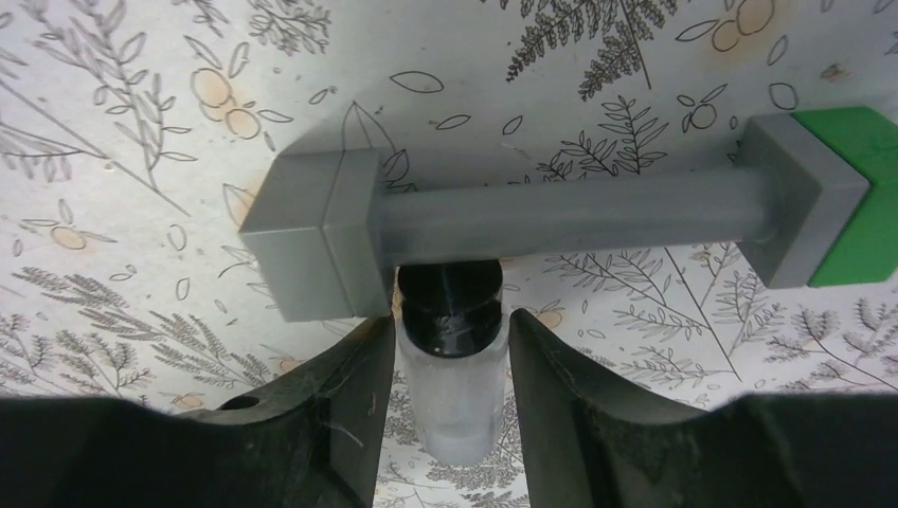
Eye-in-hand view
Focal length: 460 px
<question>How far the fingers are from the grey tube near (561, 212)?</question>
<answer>Around 5.6 cm, I'd say.</answer>
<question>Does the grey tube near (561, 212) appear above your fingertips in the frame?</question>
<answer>Yes.</answer>
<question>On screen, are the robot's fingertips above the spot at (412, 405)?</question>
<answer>Yes.</answer>
